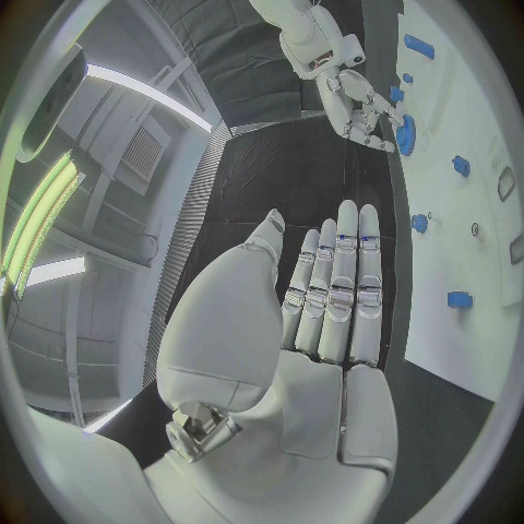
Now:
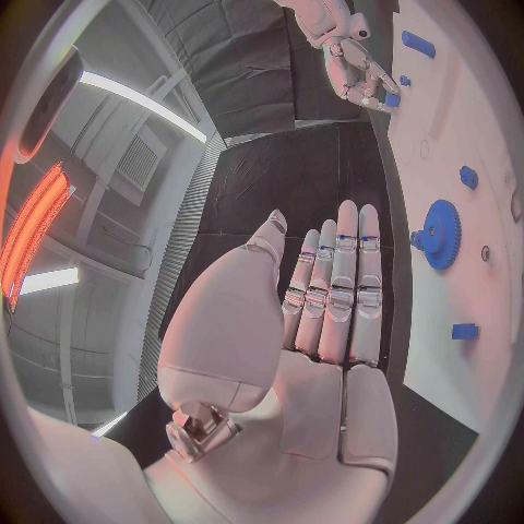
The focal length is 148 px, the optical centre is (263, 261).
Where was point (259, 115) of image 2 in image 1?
[265, 104]
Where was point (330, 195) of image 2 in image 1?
[336, 185]
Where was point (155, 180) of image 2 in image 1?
[160, 170]
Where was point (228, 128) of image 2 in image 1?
[234, 117]
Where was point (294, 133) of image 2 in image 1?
[300, 123]
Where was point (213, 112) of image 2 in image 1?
[219, 102]
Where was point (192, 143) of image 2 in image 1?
[197, 132]
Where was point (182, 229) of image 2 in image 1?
[188, 218]
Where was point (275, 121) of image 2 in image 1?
[281, 111]
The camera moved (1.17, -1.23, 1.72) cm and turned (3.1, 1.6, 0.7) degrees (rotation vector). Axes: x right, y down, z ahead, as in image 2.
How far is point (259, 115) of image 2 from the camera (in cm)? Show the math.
Same point in image 1: (265, 104)
Lens distortion: small
Without the rotation = (265, 104) rotated by (-3.1, -1.6, -0.7) degrees = (259, 120)
Shift in y = 120 - 115 = 5 px, too small to triangulate
Depth ≈ 95.6 cm
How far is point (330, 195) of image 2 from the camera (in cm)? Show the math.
Same point in image 1: (336, 185)
Lens distortion: too large to triangulate
Depth ≈ 71.1 cm
